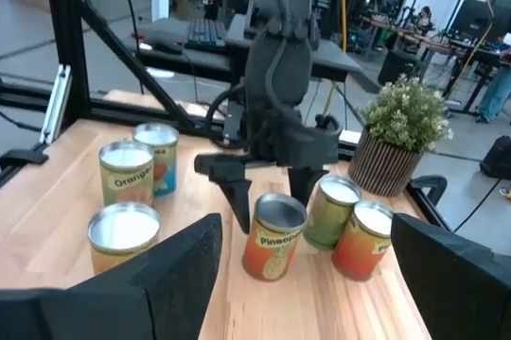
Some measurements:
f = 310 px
how wide the Pineapple can at (x=276, y=235) is (centimeters)?
I'd put it at 6.1 cm.

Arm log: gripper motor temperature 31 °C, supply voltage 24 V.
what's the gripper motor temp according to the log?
The gripper motor temperature is 31 °C.

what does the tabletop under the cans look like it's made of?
It looks like it's made of light-coloured wood.

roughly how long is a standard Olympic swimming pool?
50 metres

Whats the length of the Pineapple can at (x=276, y=235)
(Unit: centimeters)
I make the Pineapple can at (x=276, y=235) about 11.6 cm.

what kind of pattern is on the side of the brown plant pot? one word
Stripes

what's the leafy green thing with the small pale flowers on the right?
It's a small potted plant.

